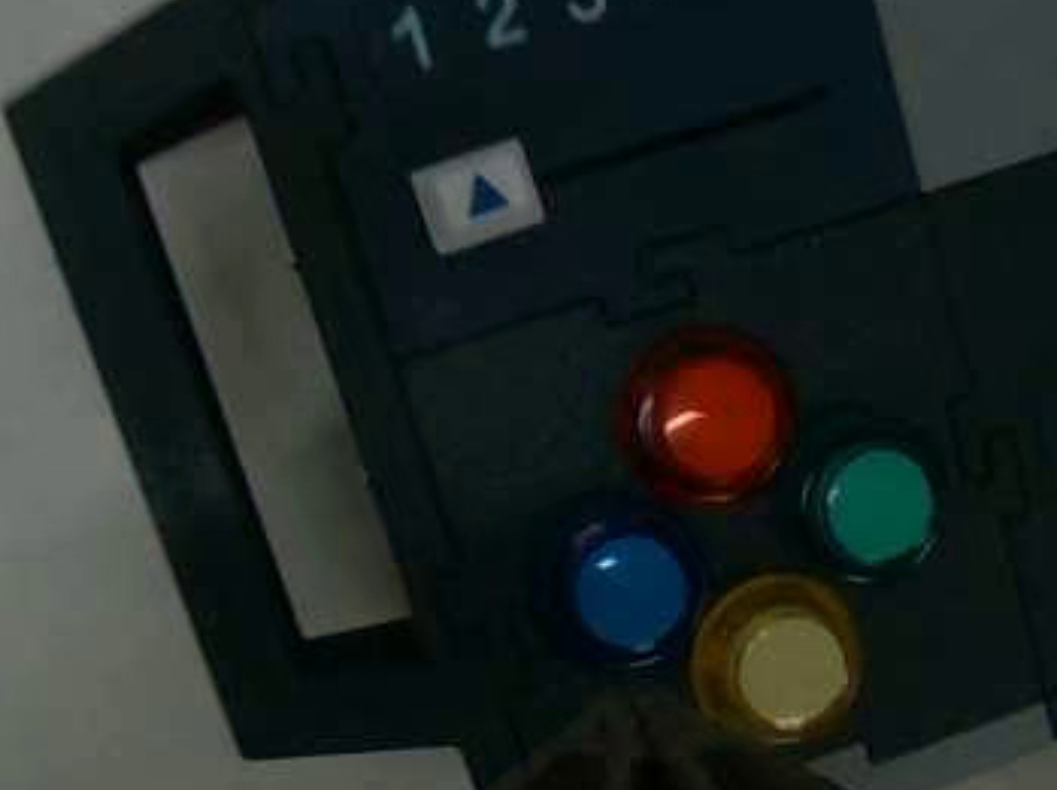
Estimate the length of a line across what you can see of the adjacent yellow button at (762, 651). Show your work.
Actual span ~ 3.2 cm
Endpoints: (697, 632), (862, 681)
Span in the image = sqrt((862 - 697)**2 + (681 - 632)**2) = 172 px
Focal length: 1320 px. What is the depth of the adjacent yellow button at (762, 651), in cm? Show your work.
Distance from the camera = focal length * actual span / span in the image = 1320 * 3.2 / 172 = 24.6 cm
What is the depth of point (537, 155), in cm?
22.6
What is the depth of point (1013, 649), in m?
0.253
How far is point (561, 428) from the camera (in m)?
0.233
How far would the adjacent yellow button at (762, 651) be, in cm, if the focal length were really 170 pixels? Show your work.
Distance from the camera = focal length * actual span / span in the image = 170 * 3.2 / 172 = 3.2 cm
